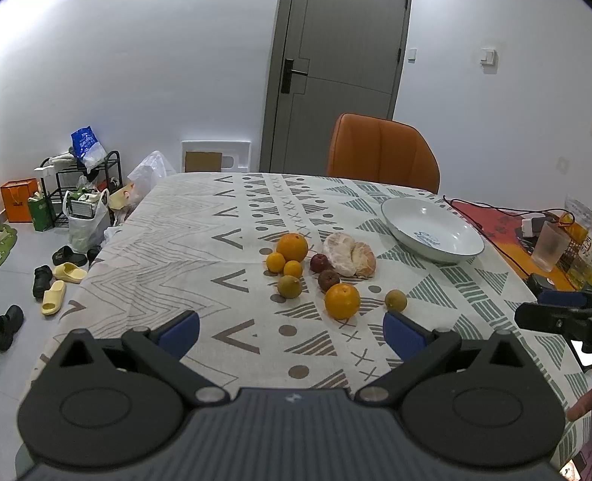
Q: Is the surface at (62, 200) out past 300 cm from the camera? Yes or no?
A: No.
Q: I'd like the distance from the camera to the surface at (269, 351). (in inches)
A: Around 9.4 in.
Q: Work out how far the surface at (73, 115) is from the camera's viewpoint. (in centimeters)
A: Around 132.3 cm.
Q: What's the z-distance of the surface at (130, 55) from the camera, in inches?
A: Around 48.8 in.
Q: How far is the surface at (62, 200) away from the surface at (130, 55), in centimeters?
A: Around 117.2 cm.
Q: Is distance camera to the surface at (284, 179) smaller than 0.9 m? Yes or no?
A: Yes.
